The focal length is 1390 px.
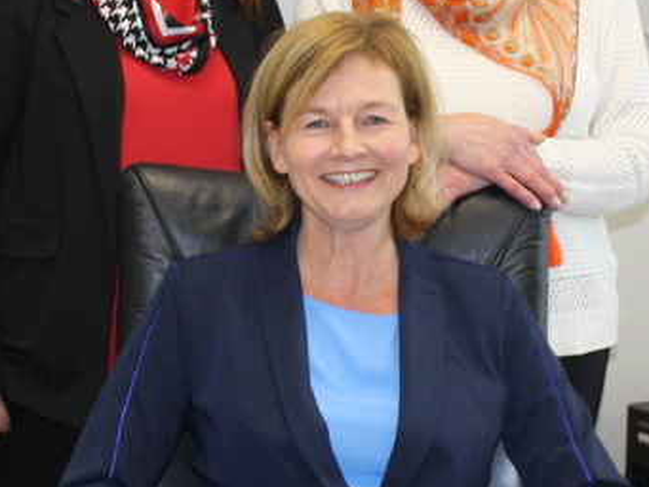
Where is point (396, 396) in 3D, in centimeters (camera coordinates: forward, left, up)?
(161, -8, -17)

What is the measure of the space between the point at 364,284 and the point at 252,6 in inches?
25.7

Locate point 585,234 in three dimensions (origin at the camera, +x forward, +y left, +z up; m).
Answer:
(2.05, -0.38, 0.01)

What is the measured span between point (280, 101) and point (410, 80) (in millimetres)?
158

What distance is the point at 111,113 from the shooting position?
6.48 ft

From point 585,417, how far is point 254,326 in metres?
0.40

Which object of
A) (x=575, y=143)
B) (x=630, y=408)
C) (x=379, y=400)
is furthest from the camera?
(x=630, y=408)

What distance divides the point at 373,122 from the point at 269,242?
0.65ft

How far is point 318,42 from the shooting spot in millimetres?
1618

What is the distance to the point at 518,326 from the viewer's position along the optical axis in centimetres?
165

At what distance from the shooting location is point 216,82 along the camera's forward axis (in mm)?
2078

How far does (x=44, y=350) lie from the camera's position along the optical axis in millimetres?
2007

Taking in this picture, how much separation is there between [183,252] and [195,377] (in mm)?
182

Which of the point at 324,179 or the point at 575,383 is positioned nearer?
the point at 324,179

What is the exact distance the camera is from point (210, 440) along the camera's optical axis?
1604 mm

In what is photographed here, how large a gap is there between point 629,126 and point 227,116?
1.95 feet

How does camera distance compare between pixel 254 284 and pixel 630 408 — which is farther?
pixel 630 408

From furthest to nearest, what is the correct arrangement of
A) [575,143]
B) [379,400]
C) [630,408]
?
1. [630,408]
2. [575,143]
3. [379,400]

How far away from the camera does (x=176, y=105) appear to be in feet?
6.67

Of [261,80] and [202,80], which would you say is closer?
[261,80]

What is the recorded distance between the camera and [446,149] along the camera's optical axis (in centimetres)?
182

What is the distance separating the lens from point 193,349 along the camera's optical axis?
1607 millimetres

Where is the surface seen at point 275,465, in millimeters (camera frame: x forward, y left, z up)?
(1577, 55, -248)
